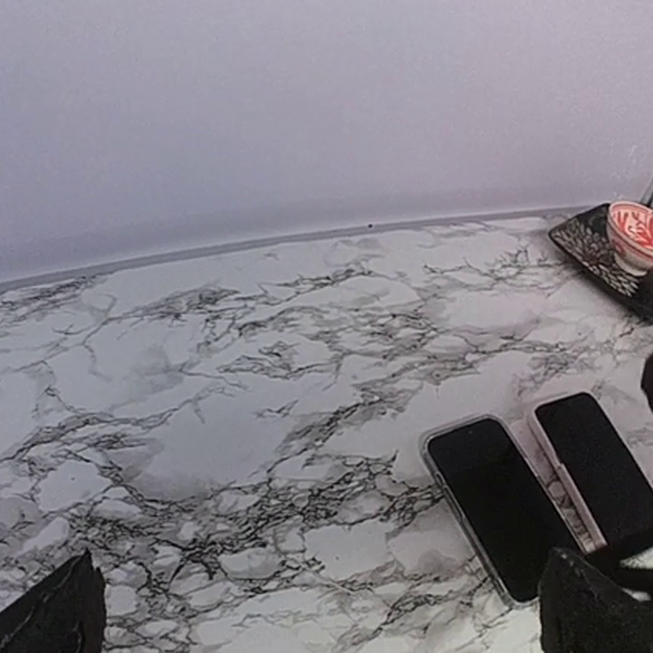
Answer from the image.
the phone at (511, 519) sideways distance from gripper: 5.5 in right
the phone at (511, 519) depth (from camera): 13.4 in
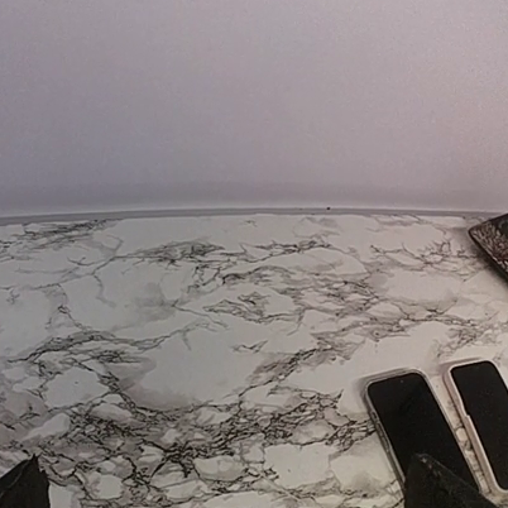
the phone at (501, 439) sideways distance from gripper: 10.8 in right
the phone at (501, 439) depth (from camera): 13.2 in
